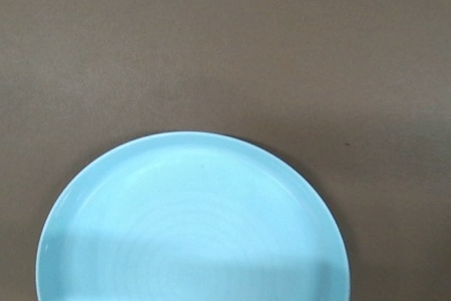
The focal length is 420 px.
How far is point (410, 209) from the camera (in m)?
0.252
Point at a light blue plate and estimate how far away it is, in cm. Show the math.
Pixel: (193, 231)
Edges: (39, 246), (344, 247)
Span in the image = √((344 − 39)² + (247 − 246)²) = 305 px
True span ≈ 17.9 cm
Distance = focal length × true span / span in the image = 420 × 17.9 / 305 = 24.6 cm
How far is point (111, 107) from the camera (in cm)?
24.3
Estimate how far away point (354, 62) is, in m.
0.233
